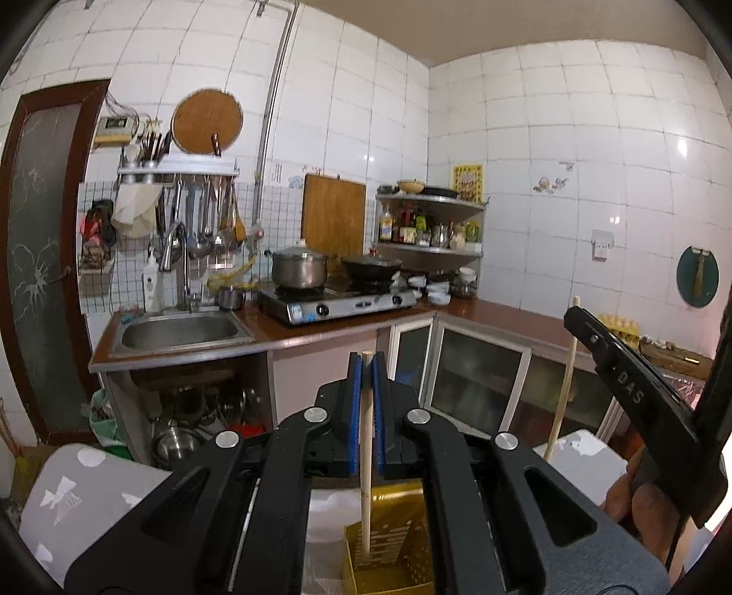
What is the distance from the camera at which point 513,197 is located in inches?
63.45

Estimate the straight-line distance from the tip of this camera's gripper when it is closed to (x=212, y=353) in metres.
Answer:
0.792

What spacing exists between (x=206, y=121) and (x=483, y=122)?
180.6cm

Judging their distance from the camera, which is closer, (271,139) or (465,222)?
(271,139)

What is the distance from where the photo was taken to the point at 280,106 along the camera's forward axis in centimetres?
126.2

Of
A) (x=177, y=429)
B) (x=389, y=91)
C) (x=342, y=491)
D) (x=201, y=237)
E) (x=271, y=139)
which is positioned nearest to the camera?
(x=342, y=491)

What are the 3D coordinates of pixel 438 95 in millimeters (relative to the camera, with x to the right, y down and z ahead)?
(616, -1658, 1914)

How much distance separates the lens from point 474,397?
1.356 meters

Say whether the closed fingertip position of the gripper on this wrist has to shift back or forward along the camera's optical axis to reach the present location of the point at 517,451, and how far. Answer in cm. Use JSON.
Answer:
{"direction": "back", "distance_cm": 7.2}

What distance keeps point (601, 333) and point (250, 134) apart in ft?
5.073

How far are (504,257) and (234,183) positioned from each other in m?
1.670

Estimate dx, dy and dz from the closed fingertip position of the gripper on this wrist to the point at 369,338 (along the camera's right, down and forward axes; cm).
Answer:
(1.6, 17.6, 114.2)

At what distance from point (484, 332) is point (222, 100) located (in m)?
1.728

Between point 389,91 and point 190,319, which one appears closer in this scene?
point 190,319

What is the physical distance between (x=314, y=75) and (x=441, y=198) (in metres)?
1.126

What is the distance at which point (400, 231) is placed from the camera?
180.8cm

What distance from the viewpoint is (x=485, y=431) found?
4.215 ft

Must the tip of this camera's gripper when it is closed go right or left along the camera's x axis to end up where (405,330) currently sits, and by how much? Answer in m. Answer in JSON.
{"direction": "right", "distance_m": 0.189}

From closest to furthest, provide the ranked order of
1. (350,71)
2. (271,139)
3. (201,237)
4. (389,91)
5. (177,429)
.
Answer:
(177,429)
(201,237)
(271,139)
(350,71)
(389,91)

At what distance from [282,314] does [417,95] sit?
2049 mm

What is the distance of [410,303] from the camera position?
142.3 centimetres

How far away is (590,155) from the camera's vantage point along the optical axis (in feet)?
3.775

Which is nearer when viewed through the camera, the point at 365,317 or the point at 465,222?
the point at 365,317

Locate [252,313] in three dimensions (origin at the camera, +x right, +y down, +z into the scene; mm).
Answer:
(-492, 95, 1161)

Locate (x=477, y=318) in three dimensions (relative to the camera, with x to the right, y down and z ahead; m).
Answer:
(0.574, 0.136, 1.370)

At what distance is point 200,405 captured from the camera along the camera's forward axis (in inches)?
38.74

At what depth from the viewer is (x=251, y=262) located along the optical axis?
1332mm
